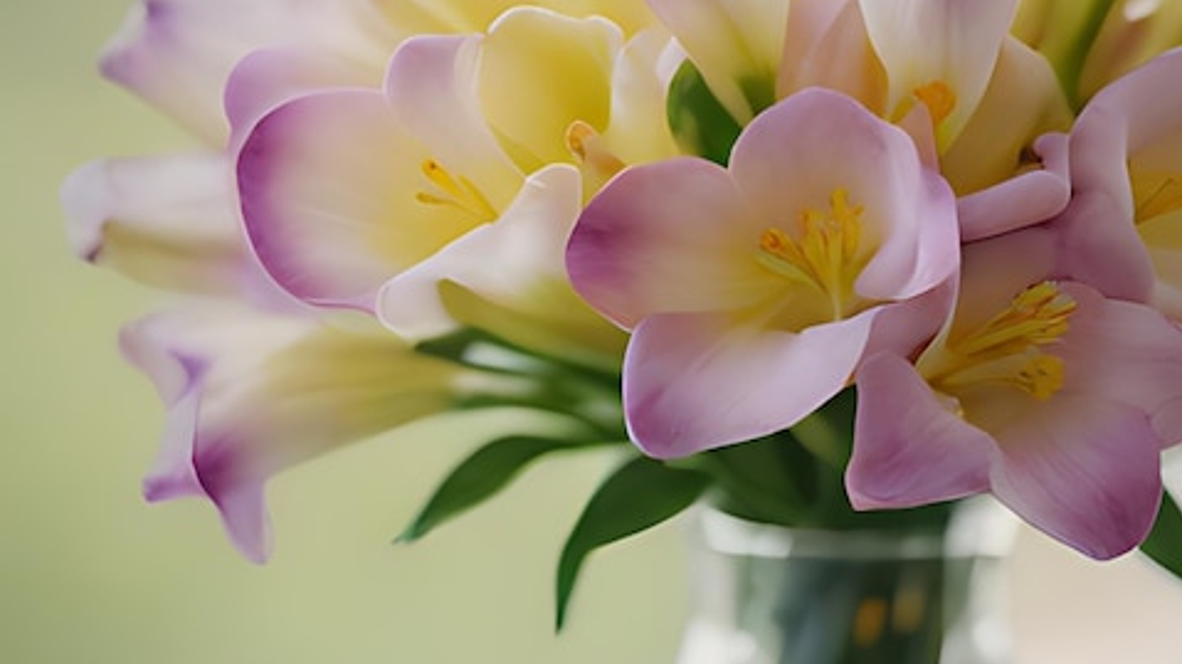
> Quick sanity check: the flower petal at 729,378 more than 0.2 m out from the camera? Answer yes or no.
Yes.
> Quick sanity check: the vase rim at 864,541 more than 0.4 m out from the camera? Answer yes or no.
Yes.
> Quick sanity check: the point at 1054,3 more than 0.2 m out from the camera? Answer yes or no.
Yes.
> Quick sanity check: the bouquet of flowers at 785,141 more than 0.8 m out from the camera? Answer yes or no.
No.
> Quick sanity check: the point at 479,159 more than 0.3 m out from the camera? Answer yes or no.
Yes.
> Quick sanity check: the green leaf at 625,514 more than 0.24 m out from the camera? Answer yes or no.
Yes.
